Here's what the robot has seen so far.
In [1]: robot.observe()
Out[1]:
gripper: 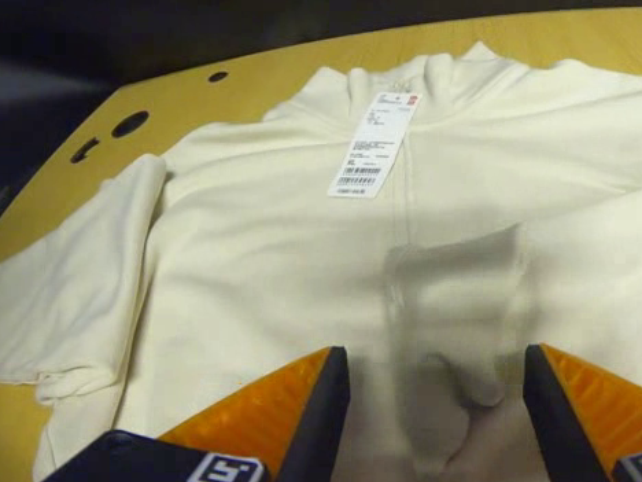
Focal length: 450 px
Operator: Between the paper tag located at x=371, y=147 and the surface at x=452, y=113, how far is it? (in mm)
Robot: 65 millimeters.
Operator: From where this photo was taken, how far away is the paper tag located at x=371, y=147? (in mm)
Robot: 292 millimeters.
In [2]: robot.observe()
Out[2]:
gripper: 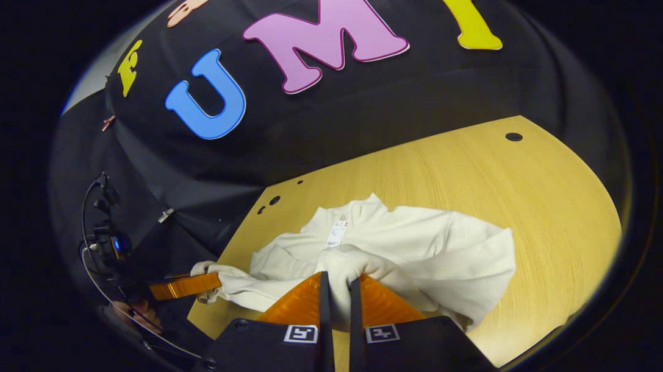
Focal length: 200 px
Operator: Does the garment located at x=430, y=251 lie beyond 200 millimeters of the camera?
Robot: Yes.
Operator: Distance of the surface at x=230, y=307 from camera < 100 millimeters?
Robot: No.
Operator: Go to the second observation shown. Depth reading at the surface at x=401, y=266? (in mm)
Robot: 272 millimeters.
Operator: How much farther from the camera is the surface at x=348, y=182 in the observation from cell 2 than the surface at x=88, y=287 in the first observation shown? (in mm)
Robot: 311 millimeters.
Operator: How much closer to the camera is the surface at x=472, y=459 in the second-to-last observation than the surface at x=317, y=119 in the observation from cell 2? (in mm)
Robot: 338 millimeters.
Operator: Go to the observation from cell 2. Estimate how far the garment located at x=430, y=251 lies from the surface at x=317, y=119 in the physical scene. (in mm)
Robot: 429 millimeters.
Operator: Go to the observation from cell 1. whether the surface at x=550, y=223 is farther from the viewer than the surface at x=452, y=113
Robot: No.
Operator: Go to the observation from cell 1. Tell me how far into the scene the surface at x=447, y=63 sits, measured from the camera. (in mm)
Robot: 317 millimeters.
